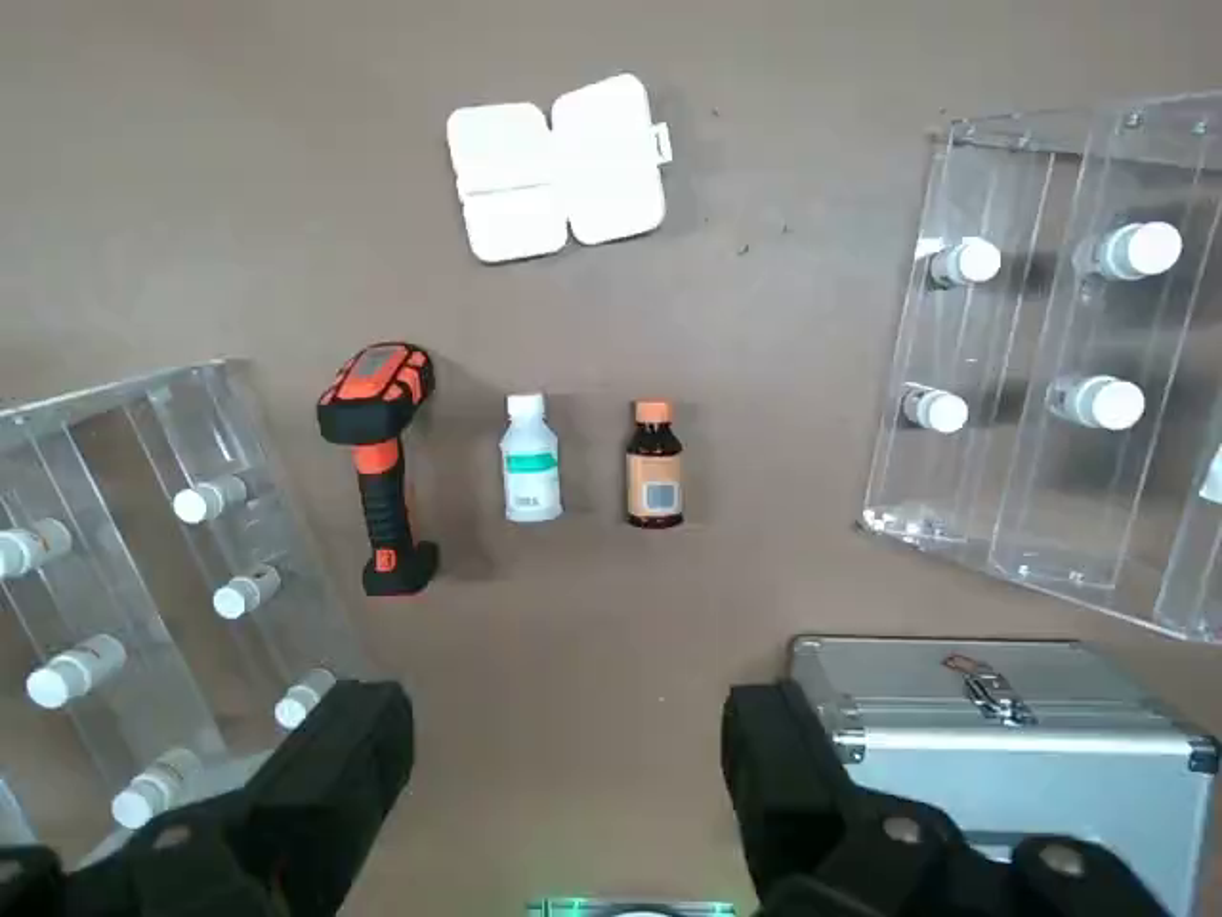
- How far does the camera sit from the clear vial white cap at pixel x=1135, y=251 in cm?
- 43.5 centimeters
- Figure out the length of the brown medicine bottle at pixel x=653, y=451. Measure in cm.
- 9.8 centimeters
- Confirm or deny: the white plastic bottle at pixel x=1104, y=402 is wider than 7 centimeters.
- Nope
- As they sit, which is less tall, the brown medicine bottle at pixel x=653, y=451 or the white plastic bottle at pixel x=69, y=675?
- The brown medicine bottle
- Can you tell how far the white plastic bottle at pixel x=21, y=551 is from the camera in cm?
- 51.8 centimeters
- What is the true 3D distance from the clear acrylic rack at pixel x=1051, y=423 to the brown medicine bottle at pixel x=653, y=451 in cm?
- 31.4 centimeters
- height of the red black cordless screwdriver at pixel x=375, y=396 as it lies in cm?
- 9.8 centimeters
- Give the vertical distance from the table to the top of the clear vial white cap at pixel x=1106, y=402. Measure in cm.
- 13.2 centimeters
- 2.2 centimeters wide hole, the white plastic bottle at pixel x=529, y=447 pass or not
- Nope
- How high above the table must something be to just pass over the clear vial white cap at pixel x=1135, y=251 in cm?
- 12.9 centimeters
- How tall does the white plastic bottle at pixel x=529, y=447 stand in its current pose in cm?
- 4.3 centimeters
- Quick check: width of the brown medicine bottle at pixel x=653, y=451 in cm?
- 4.1 centimeters
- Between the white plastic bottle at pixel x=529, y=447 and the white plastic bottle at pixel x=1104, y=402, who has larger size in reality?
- The white plastic bottle at pixel x=529, y=447
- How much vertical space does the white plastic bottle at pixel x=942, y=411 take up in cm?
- 6.1 centimeters
